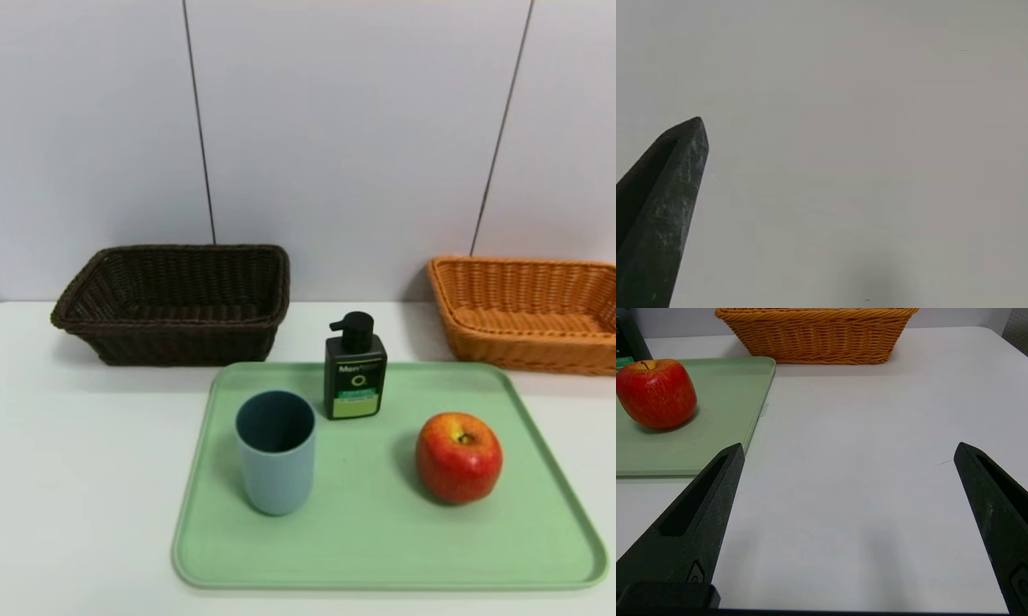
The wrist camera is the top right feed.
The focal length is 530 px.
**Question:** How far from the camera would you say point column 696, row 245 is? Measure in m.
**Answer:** About 0.212 m.

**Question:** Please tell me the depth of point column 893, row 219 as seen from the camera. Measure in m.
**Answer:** About 0.222 m.

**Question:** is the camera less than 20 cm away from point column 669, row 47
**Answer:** No.

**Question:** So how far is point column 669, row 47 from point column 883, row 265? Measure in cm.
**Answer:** About 18.3 cm.

